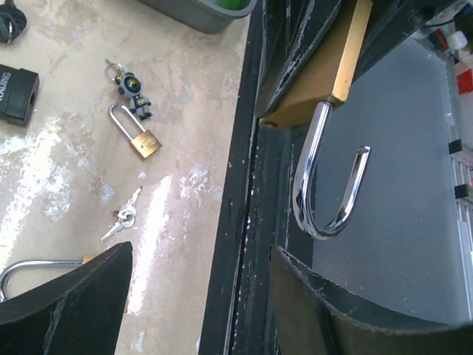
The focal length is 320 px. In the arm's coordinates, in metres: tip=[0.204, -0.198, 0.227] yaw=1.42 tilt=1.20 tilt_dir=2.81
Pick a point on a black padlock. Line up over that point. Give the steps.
Black padlock: pixel (3, 92)
Spot straight below the gripper: (120, 282)
Gap right in the picture: about -0.131 m
Gap up in the picture: about 0.171 m
Picture right, in the arm's axes = (cos(yaw), sin(yaw)) = (cos(1.42), sin(1.42)) = (0.150, 0.989)
Picture up, in the arm's axes = (-sin(yaw), cos(yaw)) = (-0.989, 0.150)
Move = gap right * picture right + gap up * picture up = -0.131 * (0.150, 0.989) + 0.171 * (-0.989, 0.150) = (-0.189, -0.104) m
Goal = tip + move = (0.204, -0.198) + (-0.189, -0.104) = (0.015, -0.302) m
Length of the move = sqrt((-0.189)^2 + (-0.104)^2) = 0.216 m
Lined up before the move (within 0.02 m)? 0.216 >= 0.02, so no
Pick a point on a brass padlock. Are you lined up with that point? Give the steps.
Brass padlock: pixel (147, 144)
Spot straight below the gripper: (120, 282)
Gap right in the picture: about 0.014 m
Gap up in the picture: about 0.158 m
Picture right, in the arm's axes = (cos(yaw), sin(yaw)) = (cos(1.42), sin(1.42)) = (0.150, 0.989)
Picture up, in the arm's axes = (-sin(yaw), cos(yaw)) = (-0.989, 0.150)
Move = gap right * picture right + gap up * picture up = 0.014 * (0.150, 0.989) + 0.158 * (-0.989, 0.150) = (-0.154, 0.038) m
Goal = tip + move = (0.204, -0.198) + (-0.154, 0.038) = (0.050, -0.160) m
Length of the move = sqrt((-0.154)^2 + 0.038^2) = 0.159 m
Lined up (within 0.02 m)? 0.159 >= 0.02, so no
